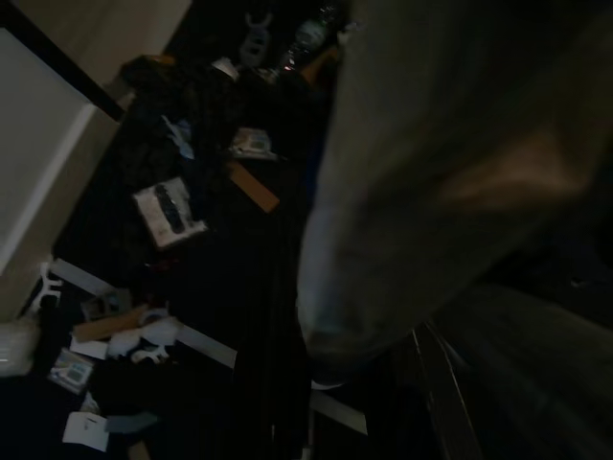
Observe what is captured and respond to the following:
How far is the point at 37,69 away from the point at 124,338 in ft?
1.34

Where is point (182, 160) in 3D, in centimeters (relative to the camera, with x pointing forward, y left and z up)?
(63.7, 20.5, 11.9)

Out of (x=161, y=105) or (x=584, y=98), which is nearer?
(x=584, y=98)

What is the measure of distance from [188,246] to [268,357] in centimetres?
61.2

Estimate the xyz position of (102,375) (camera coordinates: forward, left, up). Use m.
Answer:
(0.611, 0.326, -0.231)

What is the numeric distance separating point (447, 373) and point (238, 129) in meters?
0.61

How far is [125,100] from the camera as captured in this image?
0.67 meters

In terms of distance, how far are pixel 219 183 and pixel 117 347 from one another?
1.017ft

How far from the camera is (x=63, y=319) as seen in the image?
2.064 feet

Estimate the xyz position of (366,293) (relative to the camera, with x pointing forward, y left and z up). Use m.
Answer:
(0.062, -0.010, -0.010)

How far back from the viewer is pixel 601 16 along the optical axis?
0.125 feet

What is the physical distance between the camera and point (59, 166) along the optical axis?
1.967ft

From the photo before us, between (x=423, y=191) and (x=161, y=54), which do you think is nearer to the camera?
(x=423, y=191)

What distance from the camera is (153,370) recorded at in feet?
2.03

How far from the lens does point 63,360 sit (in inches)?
24.05

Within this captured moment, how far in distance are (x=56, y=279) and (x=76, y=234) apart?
82 mm

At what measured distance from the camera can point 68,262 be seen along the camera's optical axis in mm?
644

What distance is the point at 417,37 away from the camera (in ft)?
0.14

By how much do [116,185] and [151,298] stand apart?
202mm

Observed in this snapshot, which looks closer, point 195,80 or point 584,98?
point 584,98

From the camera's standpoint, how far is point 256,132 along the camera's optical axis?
0.64 m
